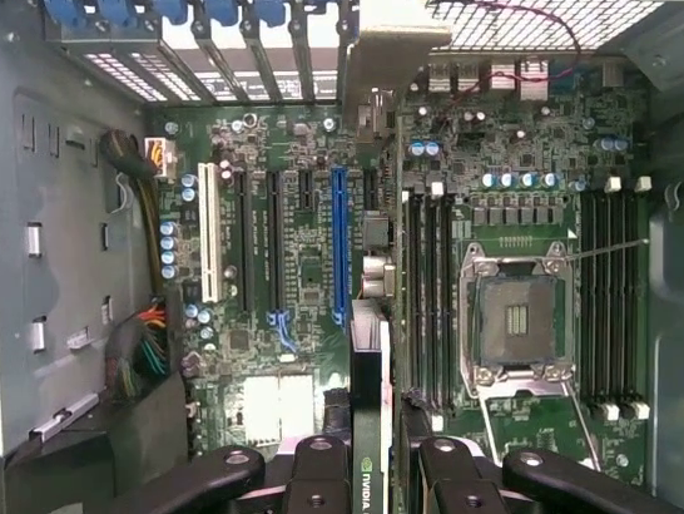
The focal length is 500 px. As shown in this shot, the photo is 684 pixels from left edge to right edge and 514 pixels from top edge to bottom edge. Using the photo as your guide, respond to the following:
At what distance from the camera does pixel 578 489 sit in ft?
0.290

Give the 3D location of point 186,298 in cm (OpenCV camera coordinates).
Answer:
(-9.9, 2.7, 31.6)

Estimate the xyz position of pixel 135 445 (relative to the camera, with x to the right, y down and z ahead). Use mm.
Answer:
(-96, 88, 231)

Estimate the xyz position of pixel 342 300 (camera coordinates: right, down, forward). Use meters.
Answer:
(0.001, 0.028, 0.319)

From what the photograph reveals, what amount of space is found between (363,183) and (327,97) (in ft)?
0.191

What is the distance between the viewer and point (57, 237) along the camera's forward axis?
0.215 meters

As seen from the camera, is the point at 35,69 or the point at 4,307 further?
the point at 35,69

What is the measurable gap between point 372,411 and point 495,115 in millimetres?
249

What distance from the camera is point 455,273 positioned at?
32.2 cm

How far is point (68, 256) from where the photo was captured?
0.736 feet

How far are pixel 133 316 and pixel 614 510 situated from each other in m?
0.248

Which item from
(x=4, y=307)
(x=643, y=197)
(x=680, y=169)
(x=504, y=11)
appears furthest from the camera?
(x=643, y=197)

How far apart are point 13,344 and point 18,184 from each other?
0.198 feet

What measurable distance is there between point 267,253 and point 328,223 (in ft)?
0.144

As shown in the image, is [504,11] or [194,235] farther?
[194,235]

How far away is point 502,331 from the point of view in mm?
323

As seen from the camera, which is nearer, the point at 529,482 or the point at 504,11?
the point at 529,482

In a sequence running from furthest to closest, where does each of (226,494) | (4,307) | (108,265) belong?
(108,265) → (4,307) → (226,494)

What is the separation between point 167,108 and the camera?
0.314m

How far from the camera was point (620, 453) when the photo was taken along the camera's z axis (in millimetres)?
332

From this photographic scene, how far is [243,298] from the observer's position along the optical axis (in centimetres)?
31.6

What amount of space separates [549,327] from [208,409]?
23.0 centimetres

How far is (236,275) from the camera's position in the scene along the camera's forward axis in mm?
317
